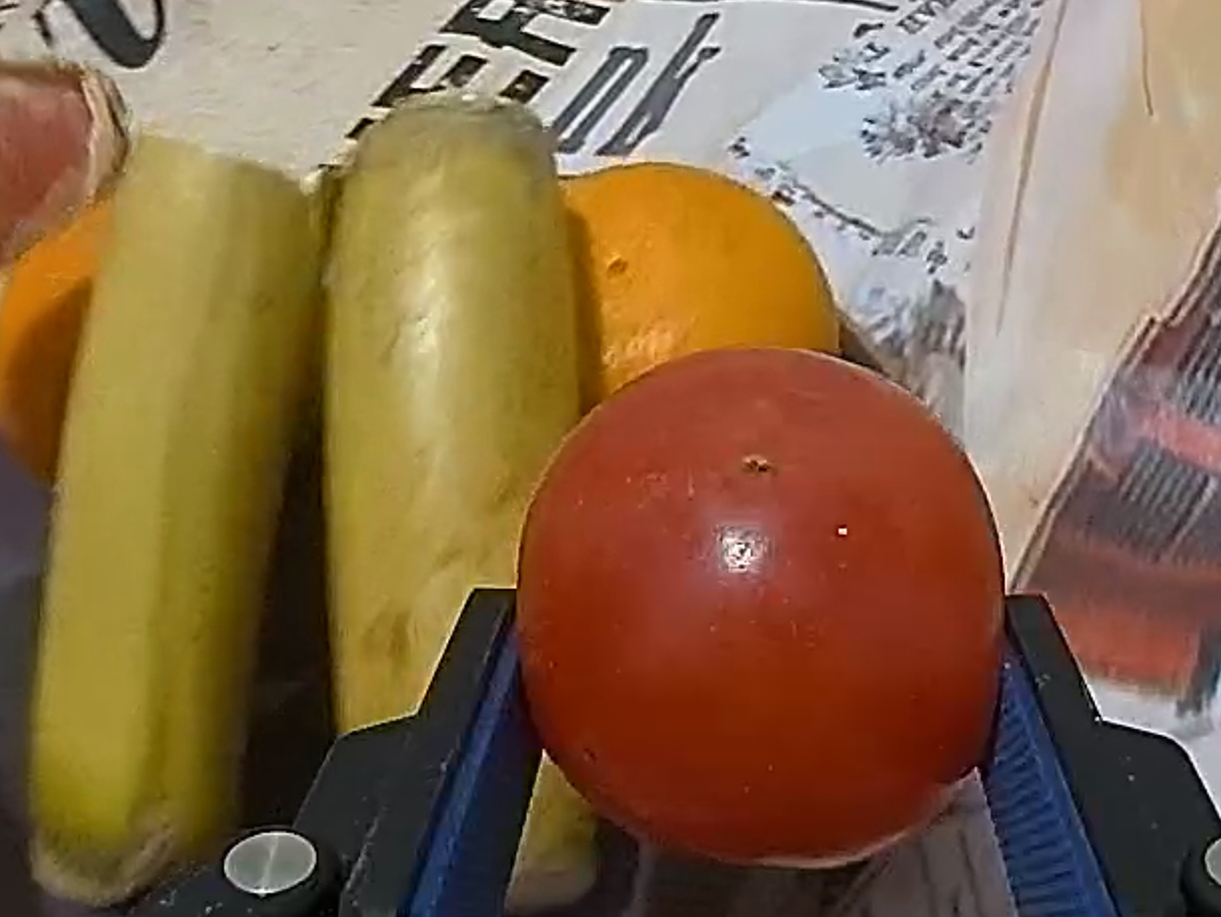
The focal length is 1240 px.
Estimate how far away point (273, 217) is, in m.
0.162
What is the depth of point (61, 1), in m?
0.321
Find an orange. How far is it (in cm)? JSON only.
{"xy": [687, 263], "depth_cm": 19.6}
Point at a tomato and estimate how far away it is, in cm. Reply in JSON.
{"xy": [755, 561], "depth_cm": 9.7}
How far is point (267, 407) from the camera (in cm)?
16.0
